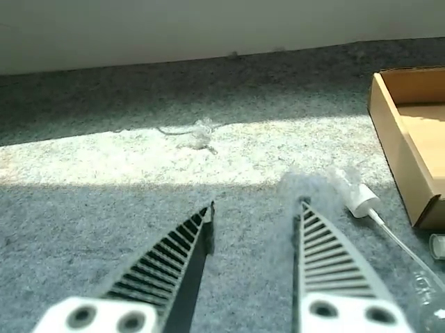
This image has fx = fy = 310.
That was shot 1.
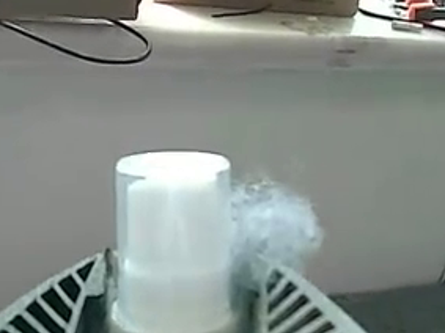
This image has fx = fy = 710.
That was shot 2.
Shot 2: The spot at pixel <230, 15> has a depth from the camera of 51.5 cm.
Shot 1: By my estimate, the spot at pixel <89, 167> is 33.1 cm from the camera.
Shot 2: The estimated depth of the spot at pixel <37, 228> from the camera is 50.6 cm.
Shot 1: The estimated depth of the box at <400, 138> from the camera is 25.5 cm.
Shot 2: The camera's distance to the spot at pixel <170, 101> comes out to 51.2 cm.
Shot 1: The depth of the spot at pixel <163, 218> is 27.6 cm.
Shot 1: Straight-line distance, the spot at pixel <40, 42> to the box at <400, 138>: 46.6 cm.
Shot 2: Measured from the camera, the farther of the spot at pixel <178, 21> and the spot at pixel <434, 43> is the spot at pixel <434, 43>.
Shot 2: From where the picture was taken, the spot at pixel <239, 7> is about 53.5 cm away.
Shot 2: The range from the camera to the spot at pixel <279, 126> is 57.3 cm.
